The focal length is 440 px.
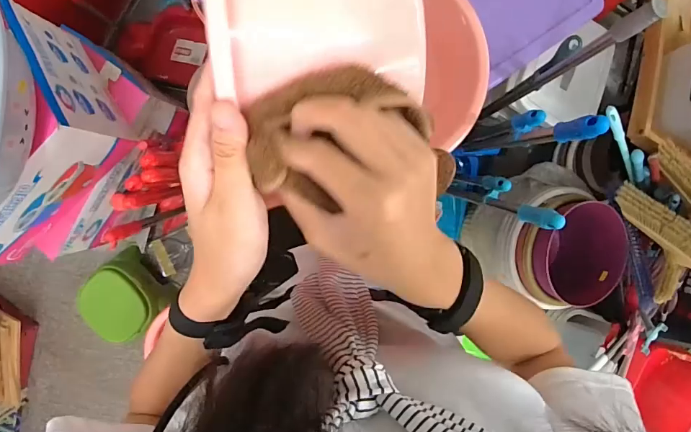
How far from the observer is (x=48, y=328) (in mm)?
1304

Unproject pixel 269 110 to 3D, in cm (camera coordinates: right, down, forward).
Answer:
(-4.2, -5.8, 23.8)

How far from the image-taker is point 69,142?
0.615 m

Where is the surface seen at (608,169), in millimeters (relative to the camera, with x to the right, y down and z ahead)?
(681, -90, 991)

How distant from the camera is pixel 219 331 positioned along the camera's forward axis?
0.945 ft

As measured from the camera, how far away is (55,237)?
0.846m

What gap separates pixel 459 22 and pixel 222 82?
19.68 inches

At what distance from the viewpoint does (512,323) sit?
36.3cm

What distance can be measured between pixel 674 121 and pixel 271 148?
3.135ft

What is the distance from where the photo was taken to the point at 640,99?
0.745 meters

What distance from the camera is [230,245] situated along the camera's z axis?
0.234m

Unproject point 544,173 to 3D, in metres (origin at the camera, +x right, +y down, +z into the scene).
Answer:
(0.460, -0.082, 0.947)

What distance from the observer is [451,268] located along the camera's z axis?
0.282 meters

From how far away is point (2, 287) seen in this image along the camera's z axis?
132.3 cm
